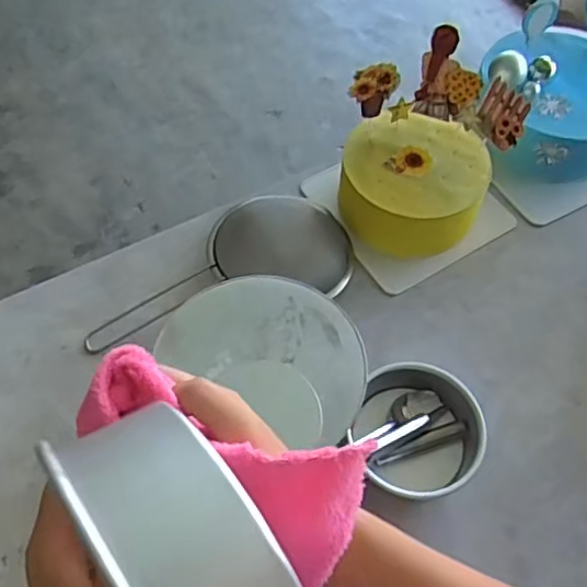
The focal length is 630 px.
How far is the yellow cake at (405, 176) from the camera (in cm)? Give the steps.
Edge pixels: (339, 181), (491, 181)
Actual size ≈ 18.7 cm
Size in pixels = 491 - 339 = 152 px
Depth = focal length * actual size / size in pixels = 630 * 18.7 / 152 = 77.5 cm
